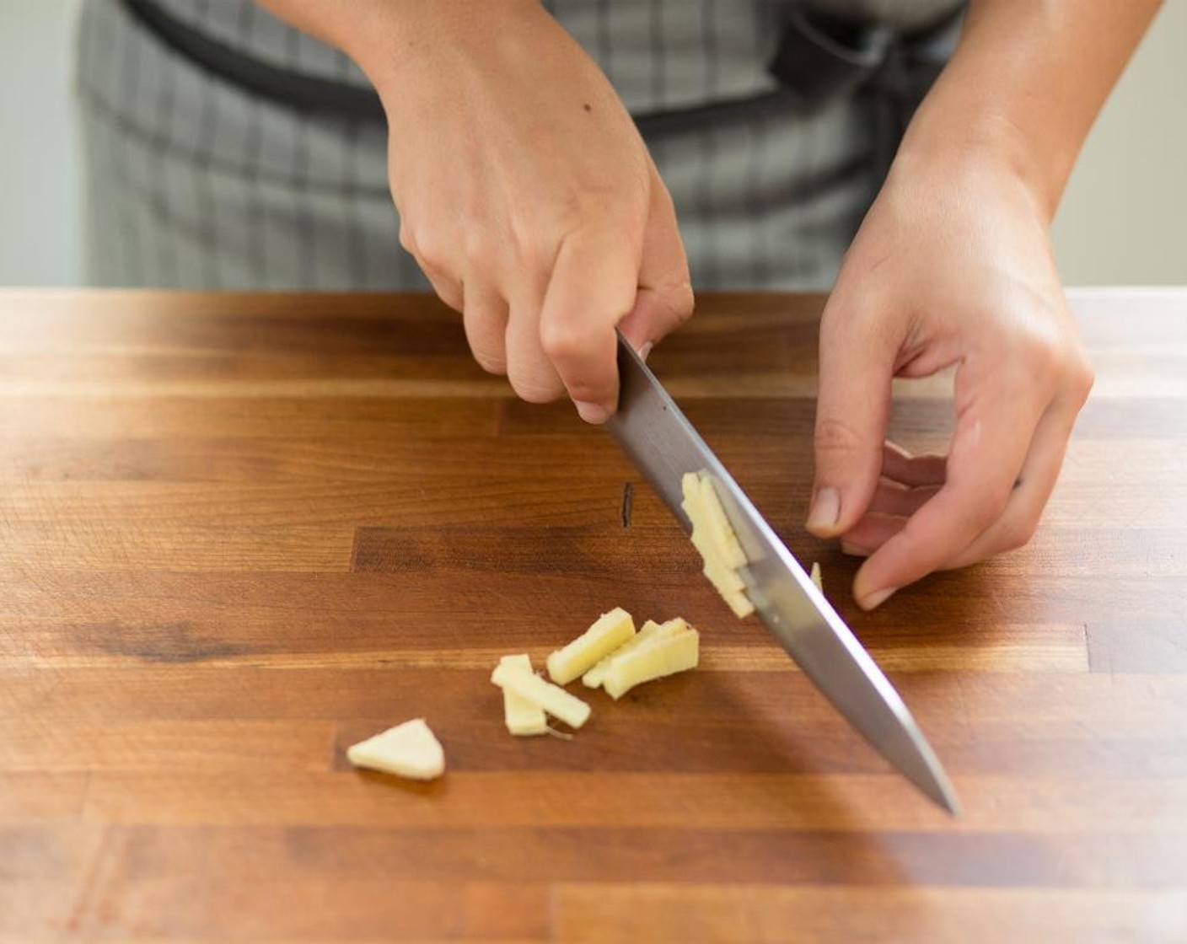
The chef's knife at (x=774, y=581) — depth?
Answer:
659 mm
